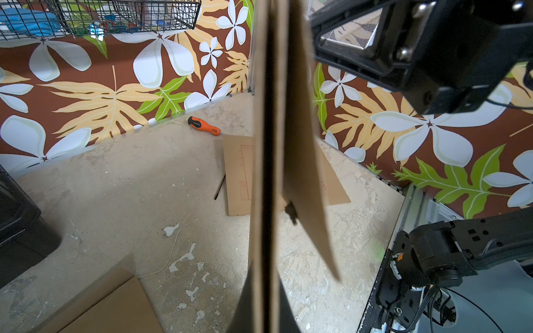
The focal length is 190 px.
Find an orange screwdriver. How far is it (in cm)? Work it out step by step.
Location: (198, 124)
Edge pixels: (188, 120), (220, 132)
Span in pixels = √((220 - 188)² + (132 - 120)²) = 34 px
Physical span ≈ 10.9 cm
Depth = focal length · physical span / span in pixels = 190 · 10.9 / 34 = 60.9 cm
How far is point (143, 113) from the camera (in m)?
0.596
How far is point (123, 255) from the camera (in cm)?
35.0
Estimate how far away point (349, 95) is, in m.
0.621
